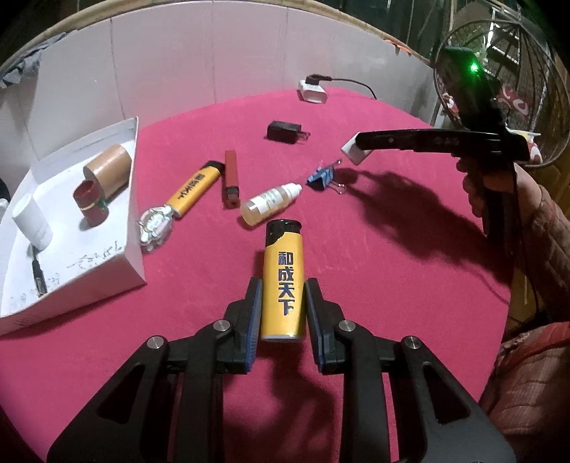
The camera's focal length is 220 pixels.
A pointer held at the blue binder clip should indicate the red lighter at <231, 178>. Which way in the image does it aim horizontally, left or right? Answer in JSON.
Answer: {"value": "left"}
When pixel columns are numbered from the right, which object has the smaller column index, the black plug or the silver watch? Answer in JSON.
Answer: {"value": "the black plug"}
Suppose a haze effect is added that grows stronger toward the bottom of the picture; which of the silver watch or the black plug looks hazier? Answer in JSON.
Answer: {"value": "the silver watch"}
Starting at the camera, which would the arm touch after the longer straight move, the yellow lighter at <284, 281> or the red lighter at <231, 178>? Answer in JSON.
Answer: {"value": "the red lighter"}
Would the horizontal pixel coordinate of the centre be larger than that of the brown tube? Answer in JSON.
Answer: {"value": "yes"}
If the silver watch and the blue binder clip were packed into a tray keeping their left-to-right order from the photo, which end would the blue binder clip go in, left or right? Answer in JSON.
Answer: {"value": "right"}
